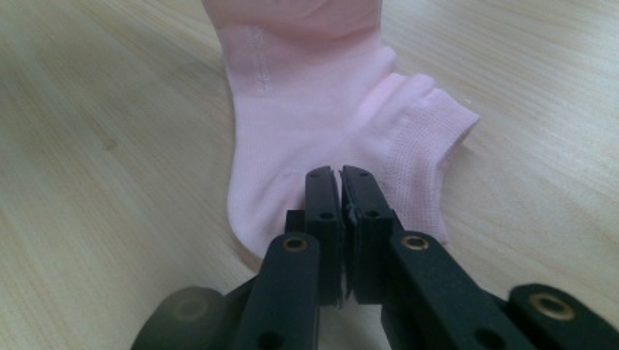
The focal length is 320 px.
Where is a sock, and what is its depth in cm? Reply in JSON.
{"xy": [329, 111], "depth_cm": 12.8}
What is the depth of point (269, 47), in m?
0.158
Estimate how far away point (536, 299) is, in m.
0.053
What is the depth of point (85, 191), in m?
0.122
